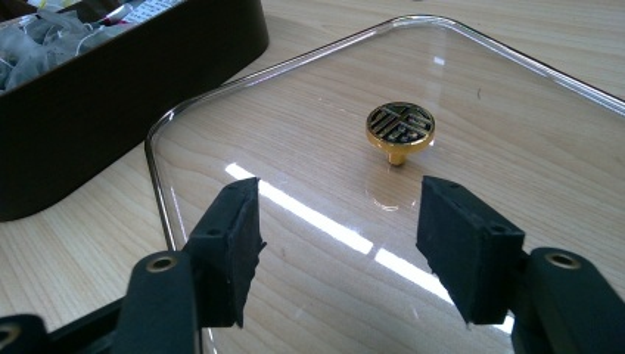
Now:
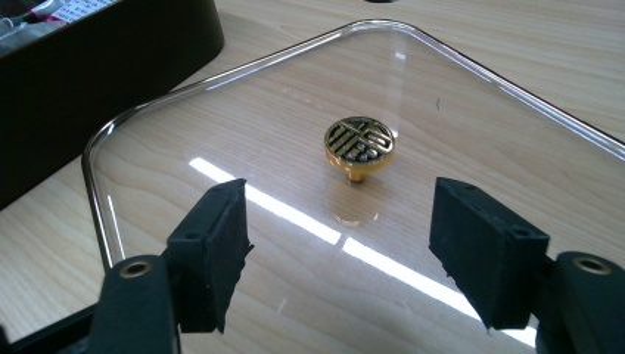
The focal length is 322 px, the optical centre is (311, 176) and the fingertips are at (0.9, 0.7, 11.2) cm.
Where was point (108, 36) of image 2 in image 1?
[168, 35]
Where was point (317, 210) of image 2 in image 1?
[358, 191]
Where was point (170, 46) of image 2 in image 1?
[221, 44]
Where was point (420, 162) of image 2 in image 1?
[460, 149]
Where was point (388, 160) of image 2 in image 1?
[428, 142]
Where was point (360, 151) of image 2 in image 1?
[401, 133]
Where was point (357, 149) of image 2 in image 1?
[398, 131]
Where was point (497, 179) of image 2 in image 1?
[542, 165]
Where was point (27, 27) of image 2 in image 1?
[104, 29]
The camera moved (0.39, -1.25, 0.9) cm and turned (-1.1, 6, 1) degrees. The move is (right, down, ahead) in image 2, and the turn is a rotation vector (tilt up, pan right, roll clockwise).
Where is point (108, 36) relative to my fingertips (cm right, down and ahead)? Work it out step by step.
In image 1: (168, 35)
Lens distortion: small, but the point shifts too little to triangulate reliably
Depth ~ 17.9 cm
Right of the camera ~ -11.5 cm
Down from the camera ~ -7.9 cm
From the fingertips = (right, down, depth) - fingertips = (-11.5, -7.9, 17.9) - (0.9, 0.7, 11.2) = (-12.4, -8.6, 6.7) cm
Would closing now pinch that exact spot? no
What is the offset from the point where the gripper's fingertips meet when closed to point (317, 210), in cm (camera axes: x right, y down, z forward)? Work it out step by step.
In image 1: (358, 191)
Lens distortion: small
With the camera's turn undone = (358, 191) rotated by (1.1, -6, -1) degrees = (324, 184)
Shift in y = 184 - 210 = -26 px
Pixels from centre = 184 - 176 = 8 px
Depth = (focal length * move down - pixels from centre * move ahead) / shift = (322 * (-1.25) - 8 * 0.9) / (-26) = (-402.5 - 7.2) / (-26) = -409.7 / (-26) = 15.8 cm
Right of the camera = (x - centre x) * depth / focal length = (317 - 311) * 15.8 / 322 = 0.3 cm
Down from the camera = (y - centre y) * depth / focal length = (210 - 176) * 15.8 / 322 = 1.7 cm
From the fingertips = (right, down, depth) - fingertips = (0.3, 1.7, 15.8) - (0.9, 0.7, 11.2) = (-0.6, 1.0, 4.6) cm
Would closing now pinch that exact spot? no
